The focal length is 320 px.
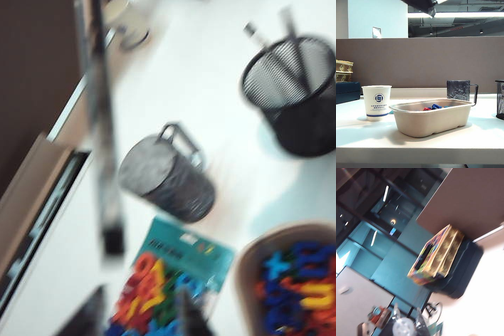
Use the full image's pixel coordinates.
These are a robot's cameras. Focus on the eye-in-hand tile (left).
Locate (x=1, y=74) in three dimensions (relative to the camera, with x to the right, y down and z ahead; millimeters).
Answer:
(-295, -166, 584)

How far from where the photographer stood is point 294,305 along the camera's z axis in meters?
0.268

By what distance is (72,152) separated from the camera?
63.7 centimetres

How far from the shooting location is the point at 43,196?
0.625 meters

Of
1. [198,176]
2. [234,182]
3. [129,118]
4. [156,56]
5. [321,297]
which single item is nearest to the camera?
[321,297]

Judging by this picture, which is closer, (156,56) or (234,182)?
(234,182)

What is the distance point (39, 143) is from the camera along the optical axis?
24.55 inches

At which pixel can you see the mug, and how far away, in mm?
[164,176], 330 mm

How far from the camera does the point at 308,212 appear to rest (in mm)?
329

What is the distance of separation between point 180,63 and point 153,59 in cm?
7.9

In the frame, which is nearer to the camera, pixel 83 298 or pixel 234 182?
pixel 234 182

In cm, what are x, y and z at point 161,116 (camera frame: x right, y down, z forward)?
(-1.1, -8.4, 53.4)

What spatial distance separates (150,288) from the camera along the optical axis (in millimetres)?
379

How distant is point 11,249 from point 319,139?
549mm

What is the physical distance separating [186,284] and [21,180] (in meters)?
0.400

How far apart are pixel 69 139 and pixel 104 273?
0.320 metres

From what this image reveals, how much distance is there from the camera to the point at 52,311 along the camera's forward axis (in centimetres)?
47.0

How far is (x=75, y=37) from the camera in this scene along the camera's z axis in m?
0.682
